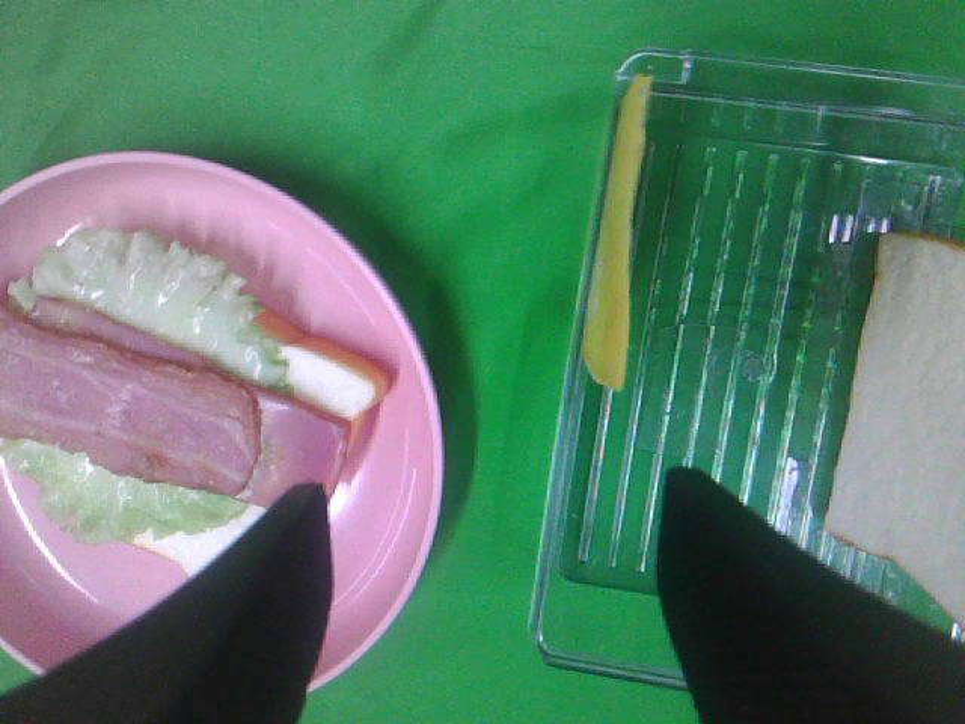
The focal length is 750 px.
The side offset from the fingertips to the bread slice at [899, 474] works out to 13.1 cm to the right.
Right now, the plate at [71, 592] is 26.3 cm from the gripper tips.
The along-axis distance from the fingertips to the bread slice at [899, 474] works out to 10.0 cm.
